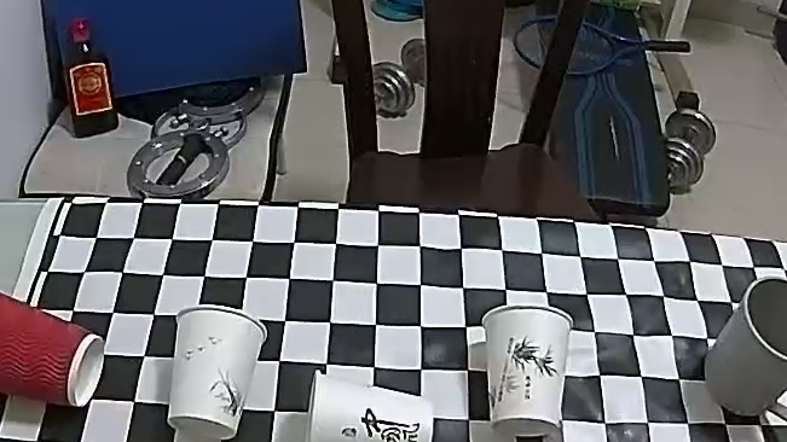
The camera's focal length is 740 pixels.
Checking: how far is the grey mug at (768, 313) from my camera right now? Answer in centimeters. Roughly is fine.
Around 52 centimeters
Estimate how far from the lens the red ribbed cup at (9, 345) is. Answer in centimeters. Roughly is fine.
Around 54 centimeters
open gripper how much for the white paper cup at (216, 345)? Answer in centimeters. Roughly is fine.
Around 6 centimeters
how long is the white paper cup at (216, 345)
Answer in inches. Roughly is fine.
Around 4 inches
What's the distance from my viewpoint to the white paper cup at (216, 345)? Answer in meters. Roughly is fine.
Around 0.54 meters
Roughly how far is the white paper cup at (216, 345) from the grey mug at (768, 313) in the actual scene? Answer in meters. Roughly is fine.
Around 0.45 meters
